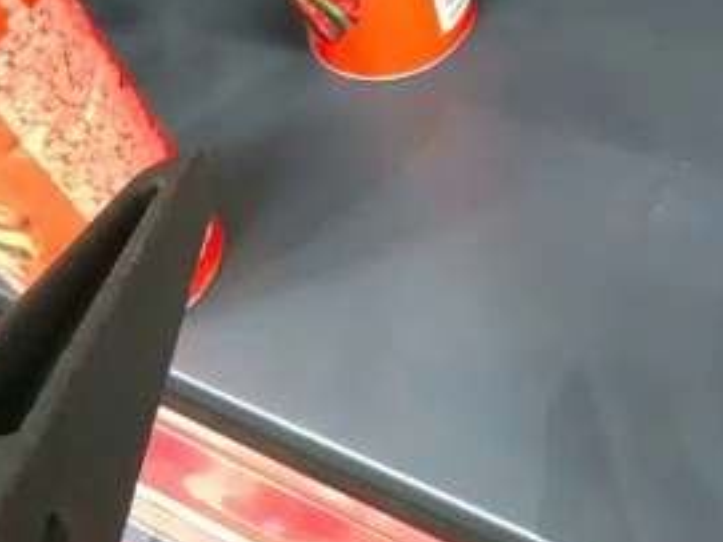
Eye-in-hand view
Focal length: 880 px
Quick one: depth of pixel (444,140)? 30.3cm
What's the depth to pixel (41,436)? 8.0cm
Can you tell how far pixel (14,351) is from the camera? 9.1cm
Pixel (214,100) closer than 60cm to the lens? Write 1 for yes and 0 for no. 1
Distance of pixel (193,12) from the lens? 37.9cm
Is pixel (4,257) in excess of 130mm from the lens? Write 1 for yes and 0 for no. 1
